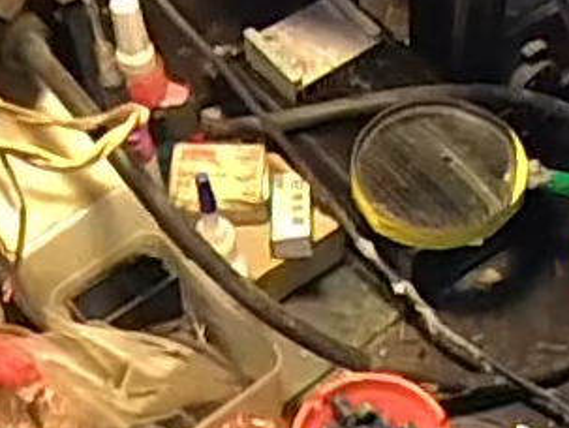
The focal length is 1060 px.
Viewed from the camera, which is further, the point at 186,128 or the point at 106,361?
the point at 186,128

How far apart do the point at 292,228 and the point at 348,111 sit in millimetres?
76

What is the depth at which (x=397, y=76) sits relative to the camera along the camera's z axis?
25.09 inches

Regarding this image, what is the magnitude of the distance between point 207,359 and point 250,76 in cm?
18.9

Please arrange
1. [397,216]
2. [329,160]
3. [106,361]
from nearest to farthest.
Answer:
[106,361] → [397,216] → [329,160]

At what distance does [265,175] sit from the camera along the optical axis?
1.967 feet

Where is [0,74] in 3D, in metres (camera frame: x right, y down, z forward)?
(-0.146, -0.072, 0.552)

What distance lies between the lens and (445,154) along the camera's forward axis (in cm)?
58.9

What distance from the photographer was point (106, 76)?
0.54 m

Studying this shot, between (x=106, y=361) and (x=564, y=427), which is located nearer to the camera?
(x=106, y=361)

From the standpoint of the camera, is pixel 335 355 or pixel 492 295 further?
pixel 492 295

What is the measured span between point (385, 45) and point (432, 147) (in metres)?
0.08

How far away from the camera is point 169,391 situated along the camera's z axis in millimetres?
502

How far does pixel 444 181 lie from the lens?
579mm

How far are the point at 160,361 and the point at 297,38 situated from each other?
8.91 inches

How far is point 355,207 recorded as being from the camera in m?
0.58

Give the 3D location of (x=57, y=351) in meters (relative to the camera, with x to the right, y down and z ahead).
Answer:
(-0.108, 0.066, 0.508)

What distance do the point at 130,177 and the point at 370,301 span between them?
0.18m

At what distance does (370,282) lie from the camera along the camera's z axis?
61.3cm

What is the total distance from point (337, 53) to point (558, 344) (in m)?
0.21

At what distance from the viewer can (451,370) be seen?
0.59 meters

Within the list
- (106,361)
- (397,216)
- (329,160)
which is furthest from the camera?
(329,160)

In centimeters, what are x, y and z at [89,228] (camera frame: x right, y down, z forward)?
(-10.0, 0.7, 54.6)
